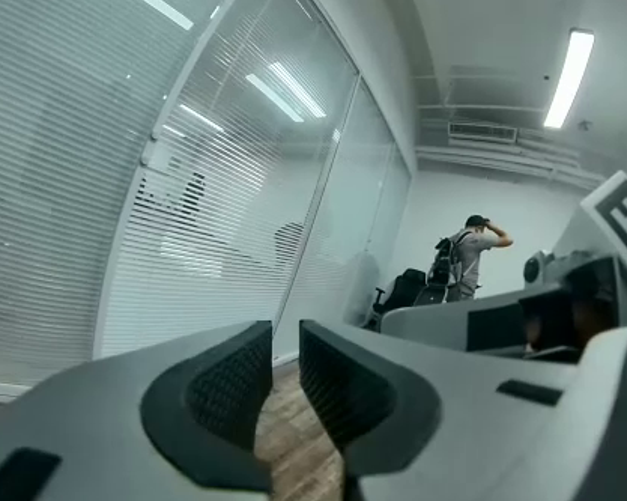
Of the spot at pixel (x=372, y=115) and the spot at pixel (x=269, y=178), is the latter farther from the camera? No
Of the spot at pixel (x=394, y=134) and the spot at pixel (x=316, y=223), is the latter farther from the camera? No
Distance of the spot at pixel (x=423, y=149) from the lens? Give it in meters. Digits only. 4.01
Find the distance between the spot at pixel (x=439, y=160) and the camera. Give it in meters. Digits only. 4.15
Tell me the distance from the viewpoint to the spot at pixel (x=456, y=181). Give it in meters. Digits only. 4.12
